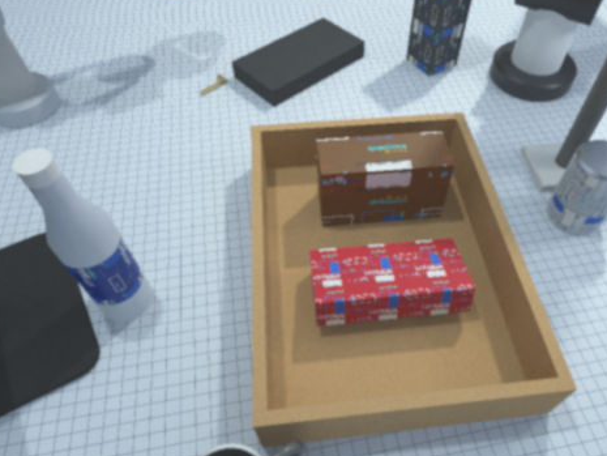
Given the spot at 477,230 and the bottle at 85,239, the farther one from the lens is the spot at 477,230.
Of the pair the spot at 486,150 and the can at 591,186, the one farther out is the spot at 486,150.
In this image, the depth of the box at 389,281 is roughly 0.53m.
